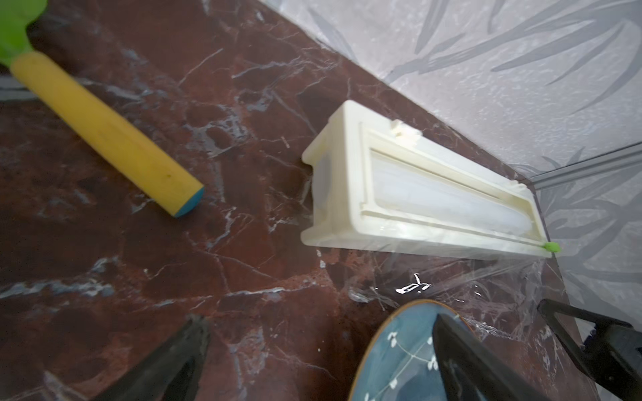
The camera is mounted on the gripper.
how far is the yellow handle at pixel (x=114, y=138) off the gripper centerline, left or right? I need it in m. left by 0.113 m
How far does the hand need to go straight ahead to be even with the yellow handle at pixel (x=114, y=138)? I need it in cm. around 6.3 cm
